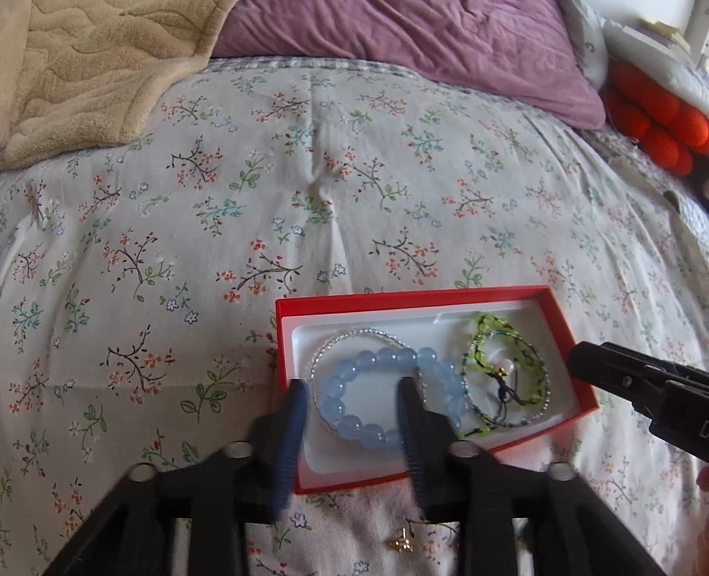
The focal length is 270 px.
* **the point at x=316, y=501 z distance from camera:** 6.3 in.
* **the point at x=528, y=401 z-depth:** 6.7 in.
* **distance camera to the point at x=540, y=293:** 8.0 in.
